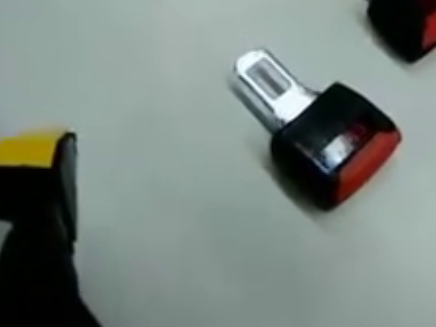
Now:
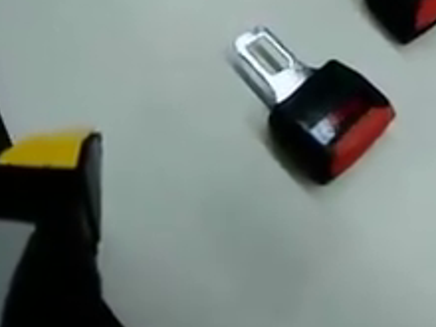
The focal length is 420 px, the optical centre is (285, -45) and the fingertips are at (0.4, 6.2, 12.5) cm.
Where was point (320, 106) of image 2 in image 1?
[323, 131]
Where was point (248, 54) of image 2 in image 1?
[249, 77]
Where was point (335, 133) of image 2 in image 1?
[340, 159]
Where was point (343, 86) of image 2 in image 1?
[348, 110]
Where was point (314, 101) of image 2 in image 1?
[318, 127]
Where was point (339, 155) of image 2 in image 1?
[344, 181]
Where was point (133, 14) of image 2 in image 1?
[129, 35]
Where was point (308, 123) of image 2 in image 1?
[311, 150]
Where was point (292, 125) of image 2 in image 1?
[294, 151]
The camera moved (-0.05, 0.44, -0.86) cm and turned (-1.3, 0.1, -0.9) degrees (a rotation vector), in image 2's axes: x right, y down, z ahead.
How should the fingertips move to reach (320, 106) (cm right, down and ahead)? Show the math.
In image 1: (323, 131)
Lens distortion: too large to triangulate
Estimated depth: about 18.3 cm
Right of the camera: about 1.6 cm
Down from the camera: about 6.9 cm
From the fingertips = (right, down, depth) - fingertips = (1.6, 6.9, 18.3) - (0.4, 6.2, 12.5) = (1.2, 0.7, 5.8) cm
If I closed now, would that point be between the fingertips? no
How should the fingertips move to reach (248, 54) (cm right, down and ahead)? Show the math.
In image 1: (249, 77)
Lens distortion: too large to triangulate
Estimated depth: about 22.4 cm
Right of the camera = (x - centre x) * depth / focal length = (248 - 285) * 22.4 / 420 = -2.0 cm
Down from the camera = (y - centre y) * depth / focal length = (54 - (-45)) * 22.4 / 420 = 5.3 cm
From the fingertips = (right, down, depth) - fingertips = (-2.0, 5.3, 22.4) - (0.4, 6.2, 12.5) = (-2.4, -0.9, 9.9) cm
If I closed now, would that point be between the fingertips? no
